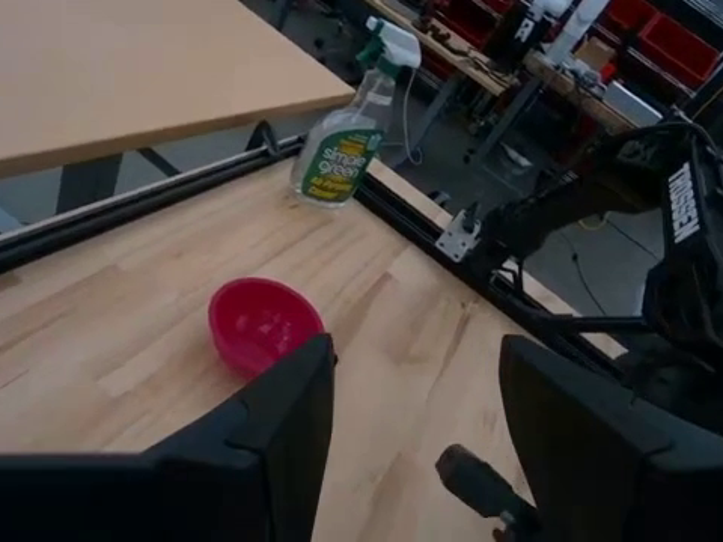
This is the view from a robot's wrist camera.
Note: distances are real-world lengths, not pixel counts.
Prompt: Point x=547, y=127 to point x=62, y=381, how far? Tell me briefly.
Response: Just about 158.4 inches.

Prompt: Point x=414, y=362 to point x=204, y=411, how far? Tell me briefly.
Response: Just about 10.9 inches.

Prompt: Point x=503, y=74 to point x=64, y=33, how far? Tell me briefly.
Response: Just about 110.4 inches.

Prompt: How far off is point x=547, y=127 from whoever took this picture? Answer in a sentence.
Response: That's 150.3 inches.

Prompt: Estimate how far from the lens point x=414, y=362 is. Answer in a sentence.
Response: It's about 24.4 inches away.

